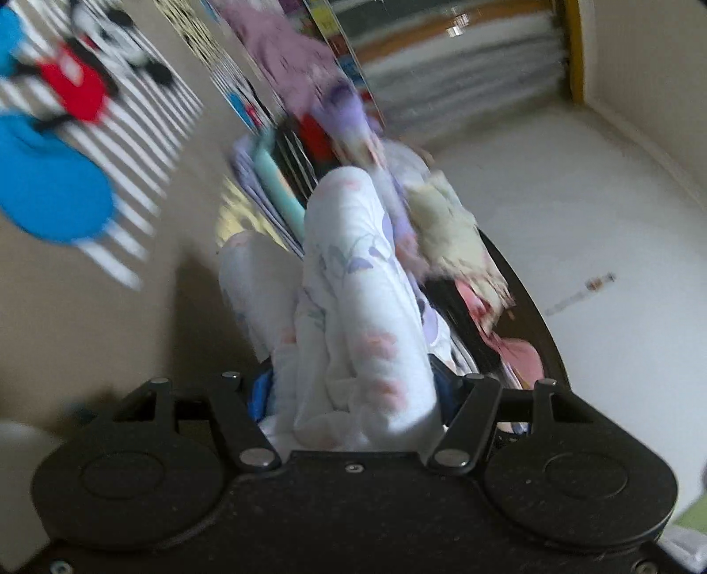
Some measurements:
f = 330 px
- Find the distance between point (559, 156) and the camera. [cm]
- It's about 162.4 centimetres away.
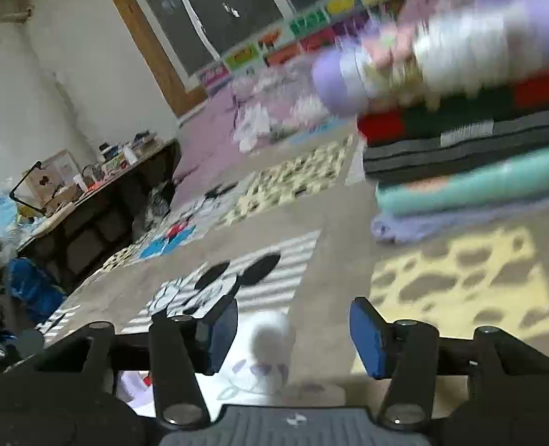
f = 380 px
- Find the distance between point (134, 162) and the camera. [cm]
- It's about 176.0 centimetres away.
